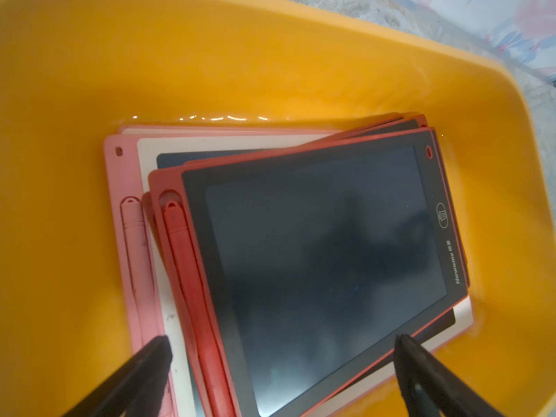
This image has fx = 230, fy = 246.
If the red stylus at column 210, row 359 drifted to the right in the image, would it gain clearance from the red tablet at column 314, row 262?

no

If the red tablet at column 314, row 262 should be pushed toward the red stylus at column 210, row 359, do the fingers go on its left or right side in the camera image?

right

